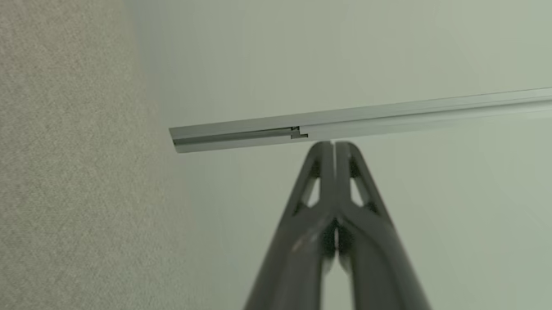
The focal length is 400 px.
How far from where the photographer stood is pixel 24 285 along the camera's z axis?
0.202 meters

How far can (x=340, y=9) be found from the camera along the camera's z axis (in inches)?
19.60

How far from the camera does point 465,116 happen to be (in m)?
0.584

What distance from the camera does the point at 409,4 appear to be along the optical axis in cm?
48.4

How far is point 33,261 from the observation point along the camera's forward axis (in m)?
0.209

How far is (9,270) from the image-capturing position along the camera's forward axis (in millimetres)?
194
